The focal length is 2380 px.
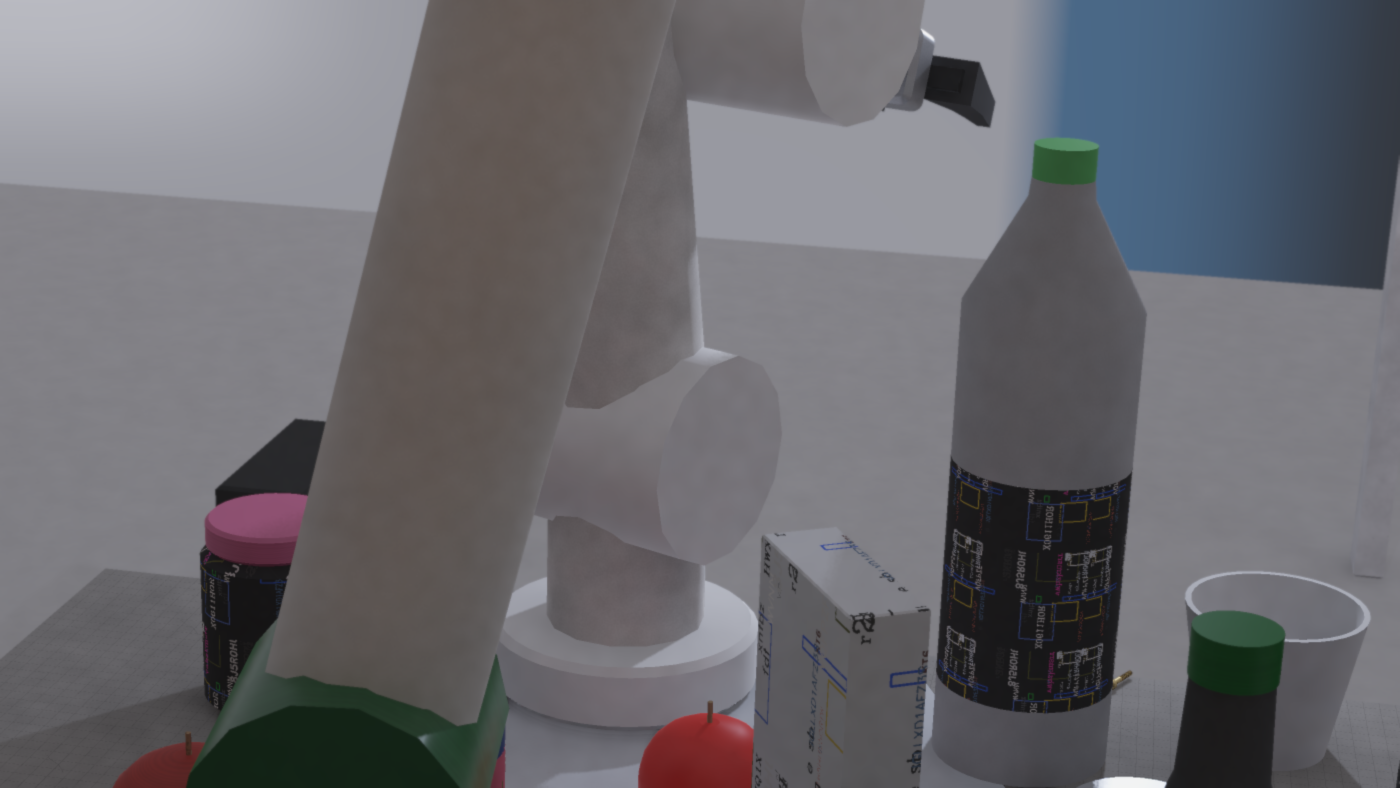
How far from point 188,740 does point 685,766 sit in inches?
8.64

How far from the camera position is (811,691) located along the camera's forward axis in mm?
953

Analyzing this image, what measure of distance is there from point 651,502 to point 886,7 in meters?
0.26

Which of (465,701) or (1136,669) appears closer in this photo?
(465,701)

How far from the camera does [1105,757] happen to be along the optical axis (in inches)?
47.20

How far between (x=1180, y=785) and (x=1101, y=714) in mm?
390

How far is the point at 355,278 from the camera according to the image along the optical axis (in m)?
5.24

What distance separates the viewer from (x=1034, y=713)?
1155 millimetres

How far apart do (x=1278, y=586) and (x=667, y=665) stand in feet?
1.06

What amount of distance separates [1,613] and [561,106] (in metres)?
2.88

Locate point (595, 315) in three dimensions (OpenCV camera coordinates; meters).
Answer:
(-0.051, -0.038, 1.162)

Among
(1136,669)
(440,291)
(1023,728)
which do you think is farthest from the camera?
(1136,669)

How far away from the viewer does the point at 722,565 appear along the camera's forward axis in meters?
3.70

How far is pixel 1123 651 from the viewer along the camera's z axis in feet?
11.28

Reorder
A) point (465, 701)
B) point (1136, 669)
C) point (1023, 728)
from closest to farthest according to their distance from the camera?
point (465, 701) → point (1023, 728) → point (1136, 669)

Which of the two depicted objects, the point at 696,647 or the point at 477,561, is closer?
the point at 477,561

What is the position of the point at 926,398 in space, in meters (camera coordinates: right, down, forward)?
(0.432, 0.009, 4.548)

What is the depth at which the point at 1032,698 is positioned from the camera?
1153 millimetres

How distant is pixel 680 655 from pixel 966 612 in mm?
155

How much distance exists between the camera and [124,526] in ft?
12.40

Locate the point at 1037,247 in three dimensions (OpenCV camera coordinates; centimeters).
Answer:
(15.7, -6.8, 110.7)

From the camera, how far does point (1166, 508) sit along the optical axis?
4012 mm

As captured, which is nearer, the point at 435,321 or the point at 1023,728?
the point at 435,321
